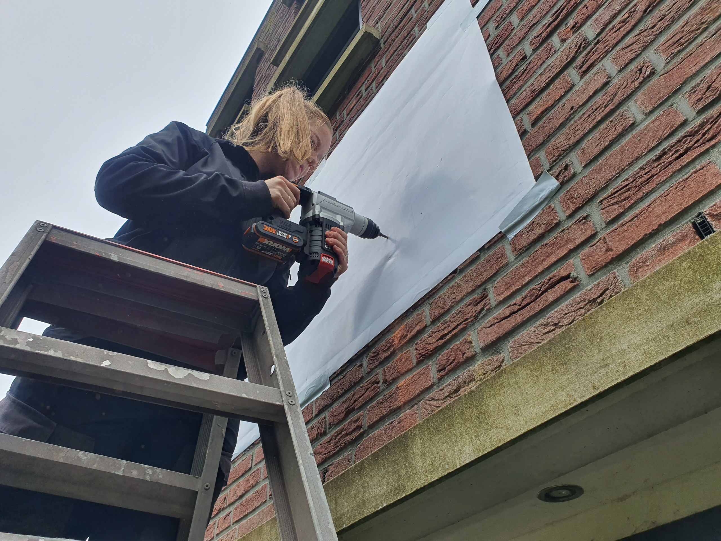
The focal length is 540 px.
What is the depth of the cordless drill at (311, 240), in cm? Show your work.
Endpoints: (242, 244), (387, 236)
Real size ≈ 31.4 cm
Apparent size = √((387 − 242)² + (244 − 236)²) = 145 px
Distance from the camera = focal length × real size ÷ apparent size = 540 × 31.4 ÷ 145 = 116.9 cm
